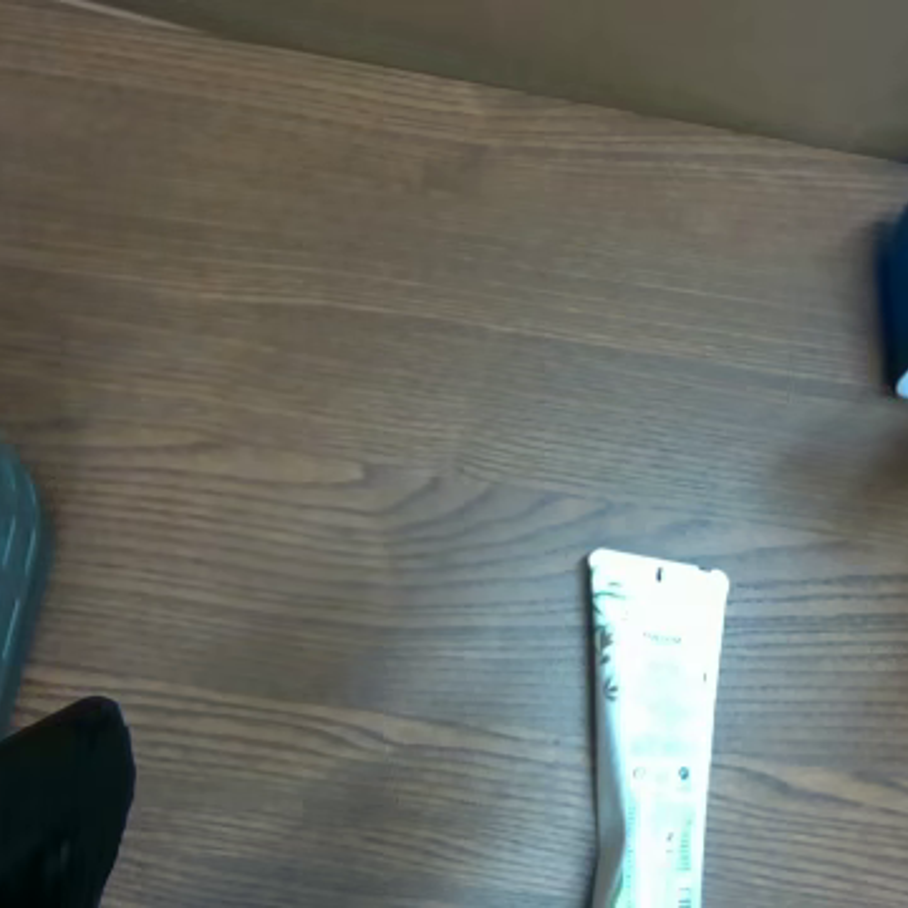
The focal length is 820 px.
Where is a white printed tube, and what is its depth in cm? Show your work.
Pixel: (654, 596)
Edge pixels: (599, 728), (712, 728)
Size in the image = 712 - 599 = 113 px
True size: about 5.5 cm
Distance from the camera = focal length * true size / size in the image = 820 * 5.5 / 113 = 39.9 cm
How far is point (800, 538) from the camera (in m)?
0.449
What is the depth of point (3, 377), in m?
0.428
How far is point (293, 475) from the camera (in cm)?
42.9
